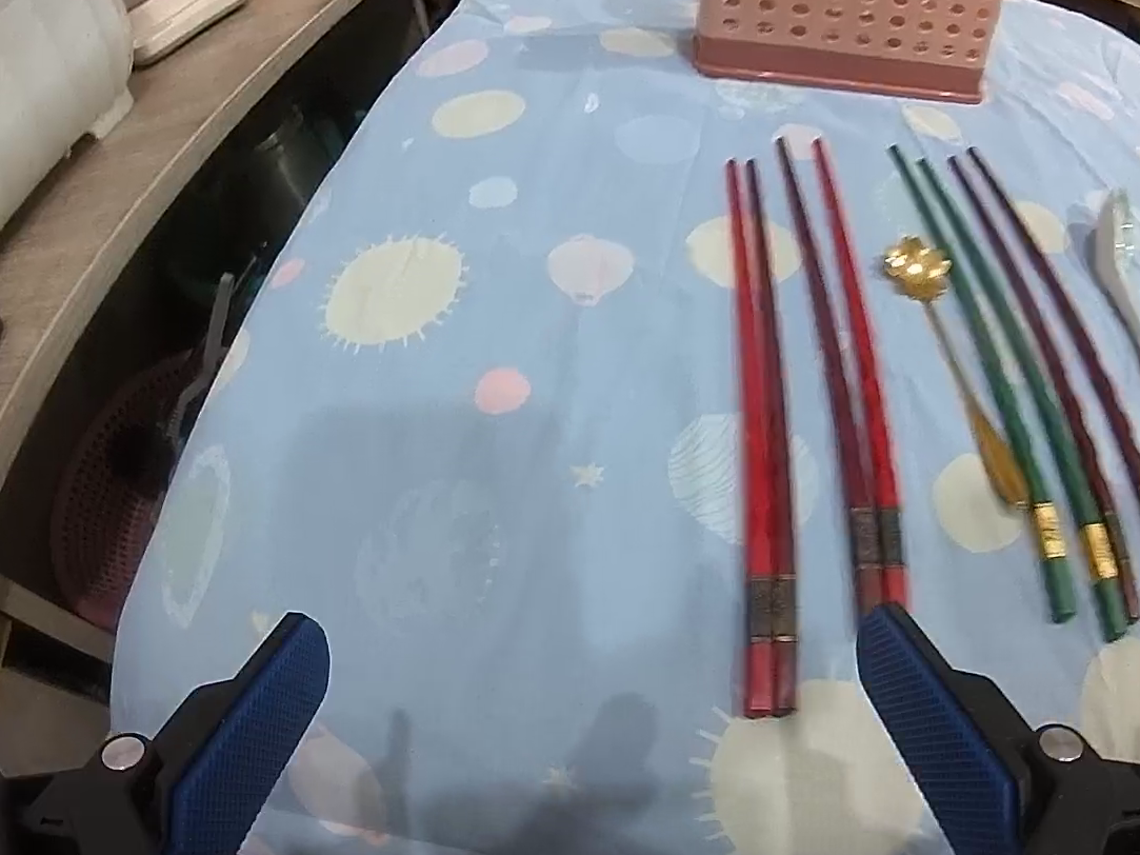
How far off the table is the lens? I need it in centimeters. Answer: About 18.1 cm.
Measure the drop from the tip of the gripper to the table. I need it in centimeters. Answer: About 5.2 cm.
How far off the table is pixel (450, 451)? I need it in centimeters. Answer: About 0.0 cm.
